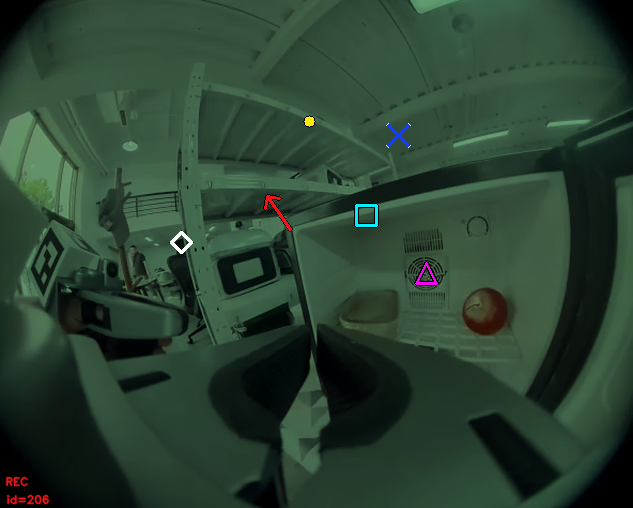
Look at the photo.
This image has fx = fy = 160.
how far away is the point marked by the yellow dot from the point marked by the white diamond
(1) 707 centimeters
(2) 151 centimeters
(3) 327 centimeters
2

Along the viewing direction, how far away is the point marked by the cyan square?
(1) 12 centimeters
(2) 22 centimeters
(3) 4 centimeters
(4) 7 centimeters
2

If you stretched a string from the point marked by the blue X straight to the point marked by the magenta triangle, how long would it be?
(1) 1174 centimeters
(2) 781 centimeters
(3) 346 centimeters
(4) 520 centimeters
3

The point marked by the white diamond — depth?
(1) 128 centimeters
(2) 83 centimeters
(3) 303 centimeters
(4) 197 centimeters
1

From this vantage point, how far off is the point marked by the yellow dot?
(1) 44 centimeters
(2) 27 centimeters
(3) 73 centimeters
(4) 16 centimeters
3

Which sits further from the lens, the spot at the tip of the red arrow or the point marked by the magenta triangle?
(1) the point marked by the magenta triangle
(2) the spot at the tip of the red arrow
2

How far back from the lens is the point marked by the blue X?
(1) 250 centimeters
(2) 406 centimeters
1

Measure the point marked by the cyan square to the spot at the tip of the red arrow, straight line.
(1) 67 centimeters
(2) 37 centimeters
1

